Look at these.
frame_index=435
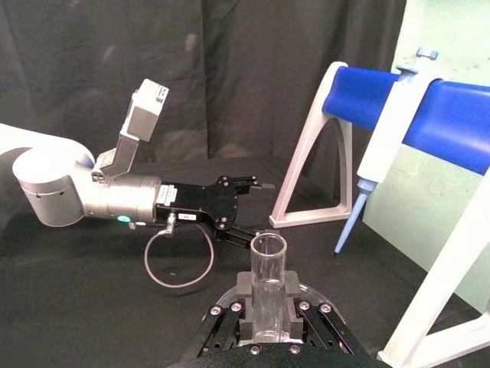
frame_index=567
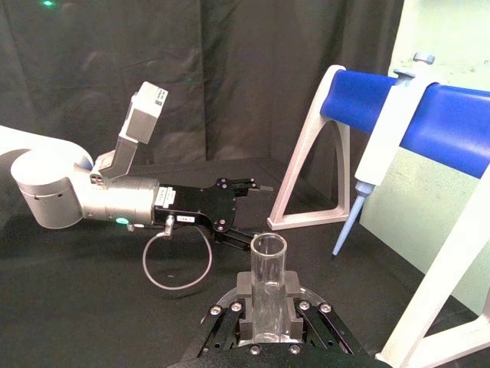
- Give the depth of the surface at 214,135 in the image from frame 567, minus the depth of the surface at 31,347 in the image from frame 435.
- 50.2 centimeters
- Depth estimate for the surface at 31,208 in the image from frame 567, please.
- 33.8 centimeters
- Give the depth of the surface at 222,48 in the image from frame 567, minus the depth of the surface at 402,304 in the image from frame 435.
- 32.6 centimeters
